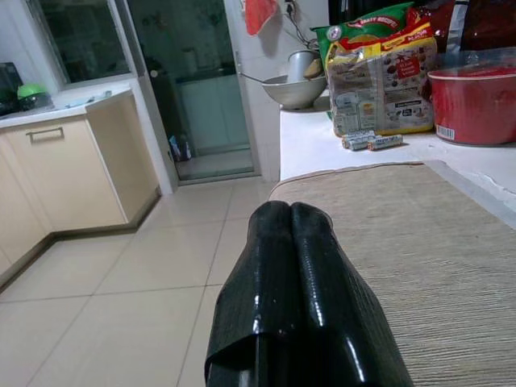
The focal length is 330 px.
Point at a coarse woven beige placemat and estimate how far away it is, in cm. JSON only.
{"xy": [434, 255], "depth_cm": 23.3}
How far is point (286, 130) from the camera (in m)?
0.610
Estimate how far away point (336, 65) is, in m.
0.469
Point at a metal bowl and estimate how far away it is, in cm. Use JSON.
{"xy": [300, 94], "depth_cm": 69.7}
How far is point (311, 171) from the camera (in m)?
0.413
